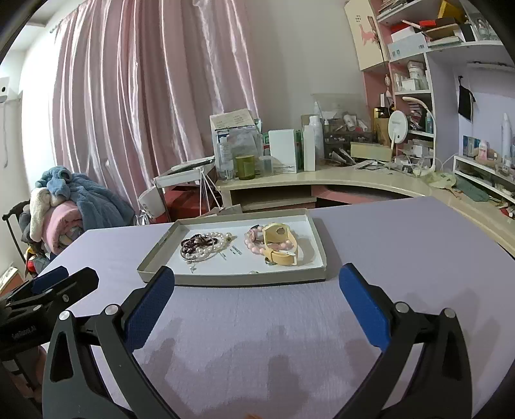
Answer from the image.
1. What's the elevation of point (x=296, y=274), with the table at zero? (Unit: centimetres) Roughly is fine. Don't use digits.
two centimetres
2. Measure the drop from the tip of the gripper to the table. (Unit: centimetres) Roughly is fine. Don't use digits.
twelve centimetres
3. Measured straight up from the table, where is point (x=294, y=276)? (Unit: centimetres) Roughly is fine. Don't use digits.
two centimetres
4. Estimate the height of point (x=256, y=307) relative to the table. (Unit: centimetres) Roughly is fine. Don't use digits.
zero centimetres
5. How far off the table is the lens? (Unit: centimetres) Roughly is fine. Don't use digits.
twenty centimetres
